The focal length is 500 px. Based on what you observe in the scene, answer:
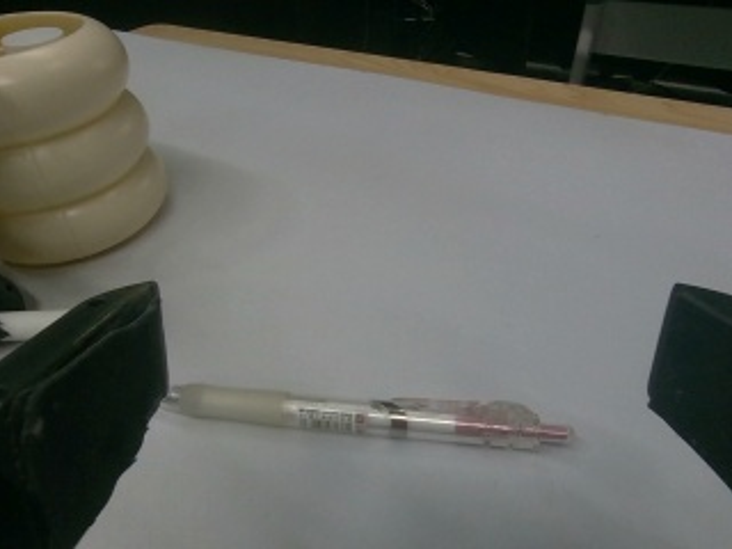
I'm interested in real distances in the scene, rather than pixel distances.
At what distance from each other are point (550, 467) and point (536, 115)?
269 millimetres

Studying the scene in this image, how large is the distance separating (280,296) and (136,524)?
0.349ft

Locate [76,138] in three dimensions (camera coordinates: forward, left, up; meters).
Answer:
(0.219, 0.130, 0.061)

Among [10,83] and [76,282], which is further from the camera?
[76,282]

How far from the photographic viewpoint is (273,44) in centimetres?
57.7

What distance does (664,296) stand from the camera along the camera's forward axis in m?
0.218

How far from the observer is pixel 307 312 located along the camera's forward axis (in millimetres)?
219

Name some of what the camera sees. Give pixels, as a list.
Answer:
- clear pen [376,417]

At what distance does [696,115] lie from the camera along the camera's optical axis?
1.278ft

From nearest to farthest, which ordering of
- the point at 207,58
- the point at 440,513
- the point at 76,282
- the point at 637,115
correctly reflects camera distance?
the point at 440,513, the point at 76,282, the point at 637,115, the point at 207,58

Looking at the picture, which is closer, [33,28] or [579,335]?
[579,335]

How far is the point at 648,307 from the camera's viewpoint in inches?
8.39

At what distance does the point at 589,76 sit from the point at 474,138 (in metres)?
1.516

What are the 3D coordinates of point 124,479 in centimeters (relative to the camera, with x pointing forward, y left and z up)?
(16.3, 8.1, -6.8)

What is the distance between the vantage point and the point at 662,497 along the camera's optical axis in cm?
15.4

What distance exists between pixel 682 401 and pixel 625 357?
0.416ft

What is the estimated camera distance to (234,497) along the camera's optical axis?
0.158 meters

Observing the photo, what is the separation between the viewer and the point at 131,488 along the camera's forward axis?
161mm
